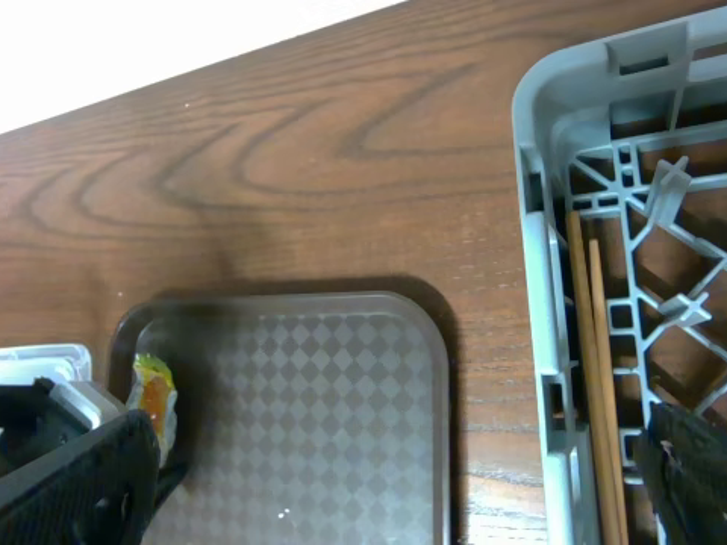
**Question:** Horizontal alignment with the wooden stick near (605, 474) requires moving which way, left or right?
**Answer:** Right

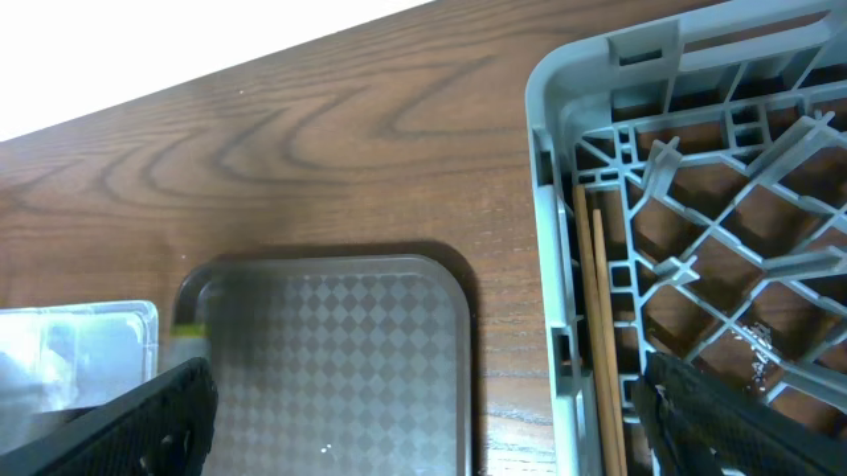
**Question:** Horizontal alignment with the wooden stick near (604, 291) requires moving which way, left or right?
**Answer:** Right

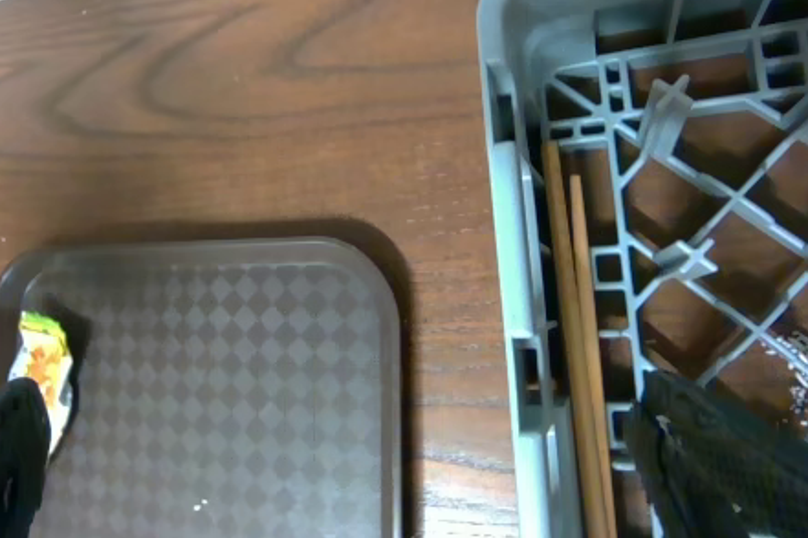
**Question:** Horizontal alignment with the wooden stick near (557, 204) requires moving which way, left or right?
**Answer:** Right

